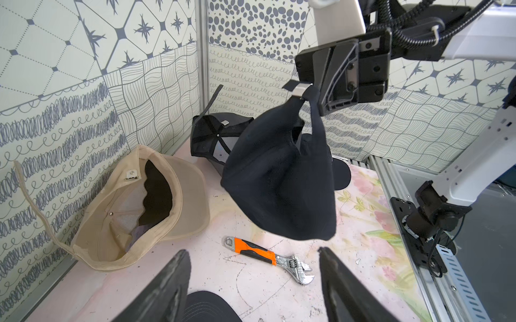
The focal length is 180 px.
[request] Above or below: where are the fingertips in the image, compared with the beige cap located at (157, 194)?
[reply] below
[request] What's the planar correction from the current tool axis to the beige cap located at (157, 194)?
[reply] left: 23.6 centimeters and down: 18.7 centimeters
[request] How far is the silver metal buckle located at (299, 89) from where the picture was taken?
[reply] 18.2 centimeters
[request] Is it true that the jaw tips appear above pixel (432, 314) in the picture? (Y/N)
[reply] Y
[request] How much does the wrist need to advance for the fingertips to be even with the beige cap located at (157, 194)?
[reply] 29.1 centimeters
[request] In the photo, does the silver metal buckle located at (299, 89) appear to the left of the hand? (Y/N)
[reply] N
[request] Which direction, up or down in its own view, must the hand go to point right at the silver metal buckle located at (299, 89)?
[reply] up
